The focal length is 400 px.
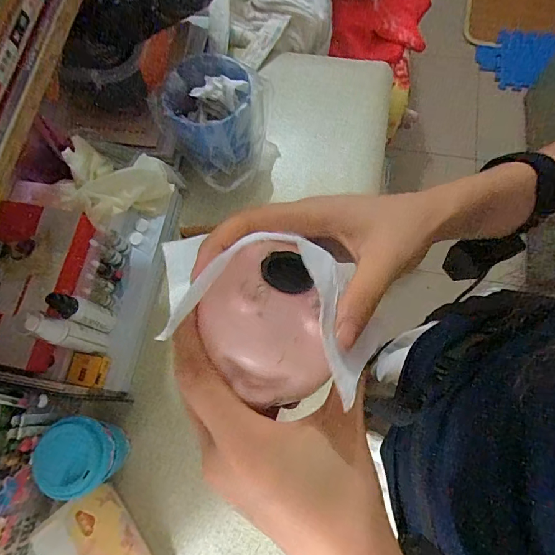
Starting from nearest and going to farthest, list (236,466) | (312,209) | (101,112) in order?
1. (236,466)
2. (312,209)
3. (101,112)

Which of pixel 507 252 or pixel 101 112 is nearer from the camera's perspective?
pixel 507 252

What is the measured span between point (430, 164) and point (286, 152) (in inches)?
39.77

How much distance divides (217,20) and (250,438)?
745 millimetres

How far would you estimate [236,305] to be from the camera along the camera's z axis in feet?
0.663

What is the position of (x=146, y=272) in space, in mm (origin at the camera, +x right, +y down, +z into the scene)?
(-193, -7, 591)

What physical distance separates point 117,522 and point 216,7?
80.5 cm

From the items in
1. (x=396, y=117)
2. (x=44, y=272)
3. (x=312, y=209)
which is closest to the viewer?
(x=312, y=209)

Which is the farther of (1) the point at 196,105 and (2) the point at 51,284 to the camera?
(1) the point at 196,105

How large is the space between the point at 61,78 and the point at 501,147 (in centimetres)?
152.0

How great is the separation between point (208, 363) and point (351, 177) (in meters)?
0.553

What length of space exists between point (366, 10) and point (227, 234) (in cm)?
86.1

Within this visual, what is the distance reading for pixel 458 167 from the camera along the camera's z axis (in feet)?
5.044

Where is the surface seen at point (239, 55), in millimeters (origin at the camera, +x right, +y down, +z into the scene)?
(-70, -415, 753)

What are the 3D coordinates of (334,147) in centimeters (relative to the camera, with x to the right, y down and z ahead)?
(9.8, -22.3, 69.2)

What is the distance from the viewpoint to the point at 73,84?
55.9 centimetres

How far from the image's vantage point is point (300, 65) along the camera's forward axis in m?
0.735

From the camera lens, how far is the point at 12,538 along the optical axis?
460 millimetres

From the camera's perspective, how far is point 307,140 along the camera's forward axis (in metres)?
0.696

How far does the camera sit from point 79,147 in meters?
0.579

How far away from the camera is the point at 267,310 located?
204 mm

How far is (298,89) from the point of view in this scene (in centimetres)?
72.4
